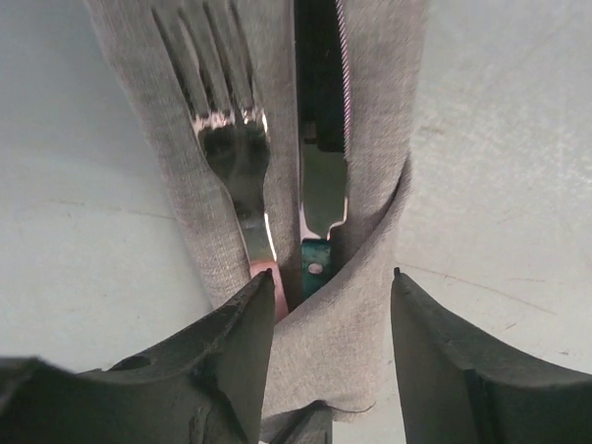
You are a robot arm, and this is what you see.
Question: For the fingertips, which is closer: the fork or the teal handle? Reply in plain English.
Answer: Between the fork and the teal handle, the end effector is closest to the teal handle.

